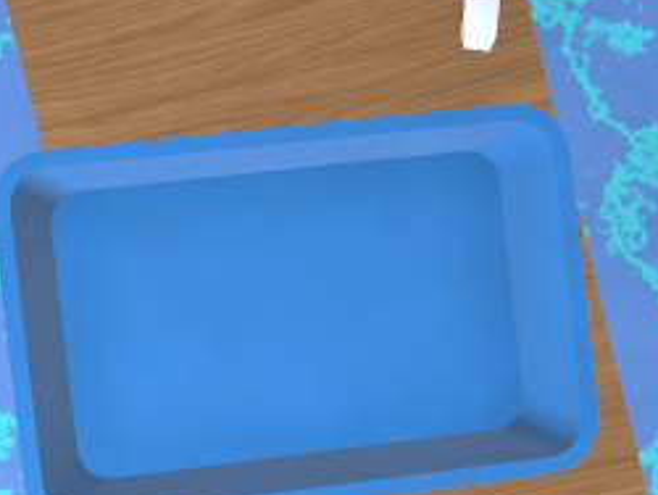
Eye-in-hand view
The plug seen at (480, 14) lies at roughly 46.2 cm from the camera.
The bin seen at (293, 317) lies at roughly 44.9 cm from the camera.
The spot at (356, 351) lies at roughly 45.2 cm from the camera.
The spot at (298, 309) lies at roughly 45.0 cm from the camera.
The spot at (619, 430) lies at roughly 46.7 cm from the camera.
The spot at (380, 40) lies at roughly 46.5 cm from the camera.
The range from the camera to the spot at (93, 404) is 43.6 cm.
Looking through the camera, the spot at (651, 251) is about 47.6 cm away.
